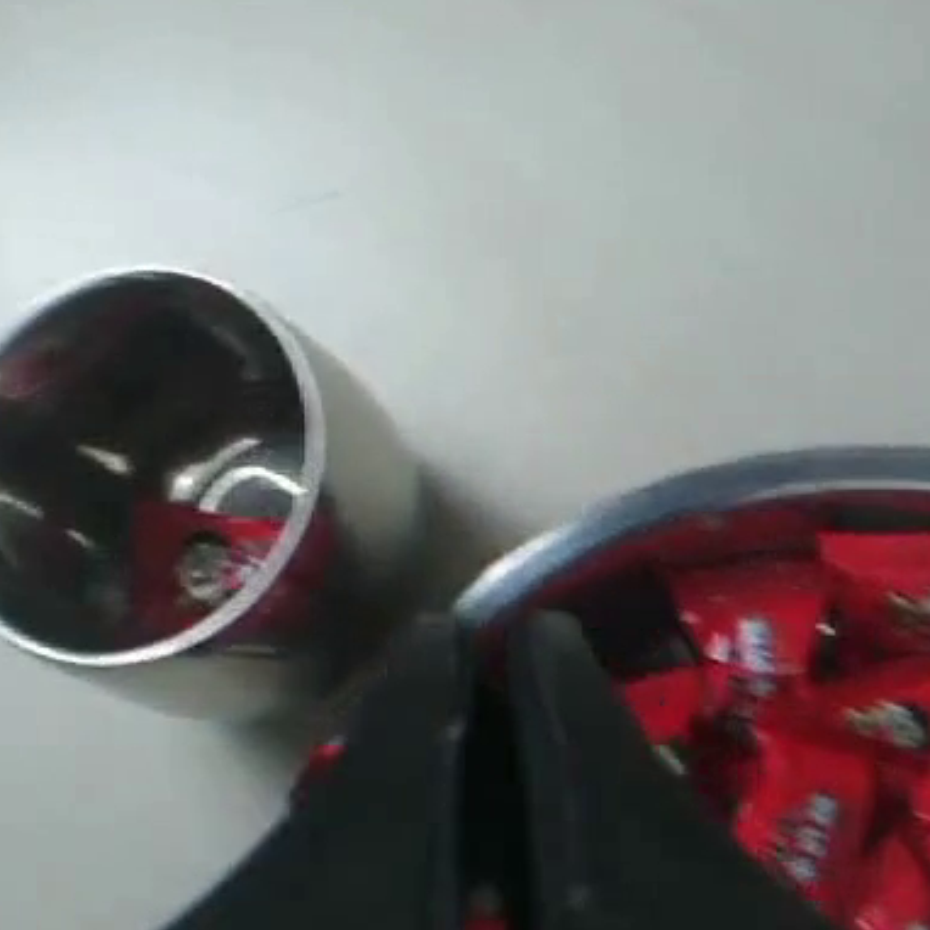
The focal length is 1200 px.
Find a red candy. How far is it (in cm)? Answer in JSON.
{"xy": [906, 590], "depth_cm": 20.9}
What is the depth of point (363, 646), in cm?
23.7
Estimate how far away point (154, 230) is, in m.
0.298
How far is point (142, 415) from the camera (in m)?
0.234
